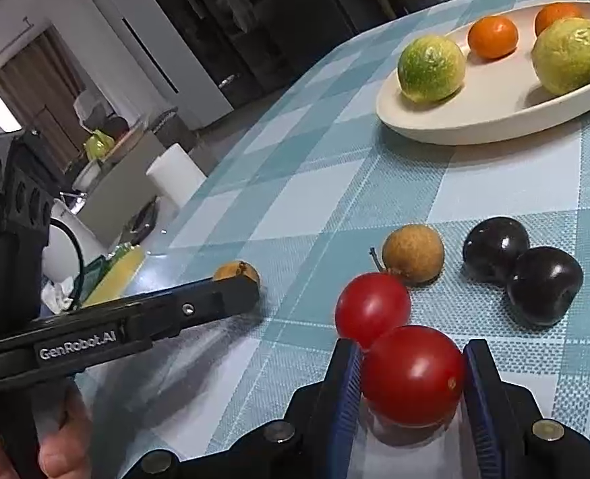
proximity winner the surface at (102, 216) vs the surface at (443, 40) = surface at (443, 40)
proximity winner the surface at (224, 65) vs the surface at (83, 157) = surface at (83, 157)
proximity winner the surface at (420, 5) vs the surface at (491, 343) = surface at (491, 343)
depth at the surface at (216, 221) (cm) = 38.5
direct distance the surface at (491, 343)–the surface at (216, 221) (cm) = 29.6
